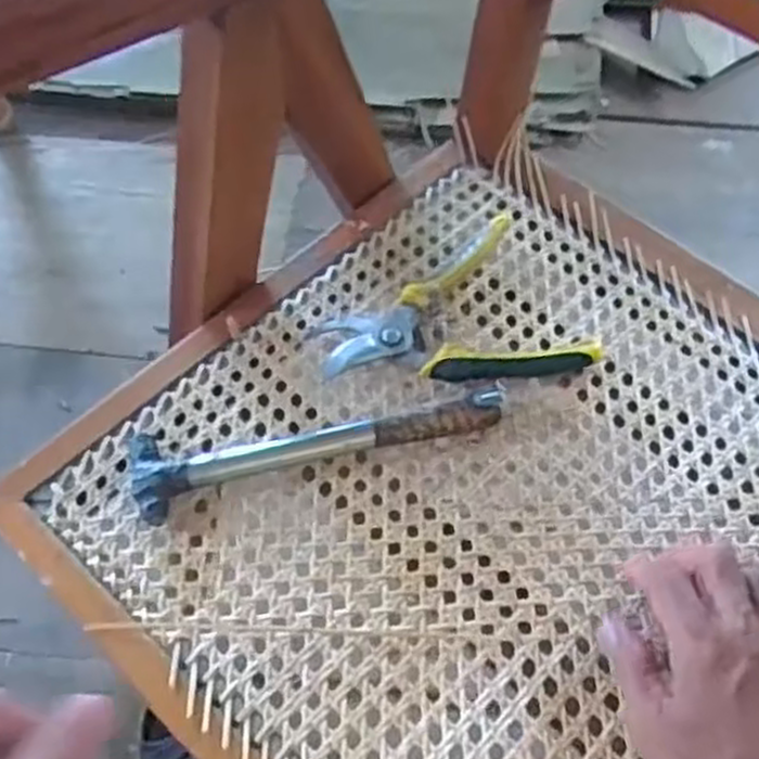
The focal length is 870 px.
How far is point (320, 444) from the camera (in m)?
0.54
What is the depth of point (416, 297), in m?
0.59
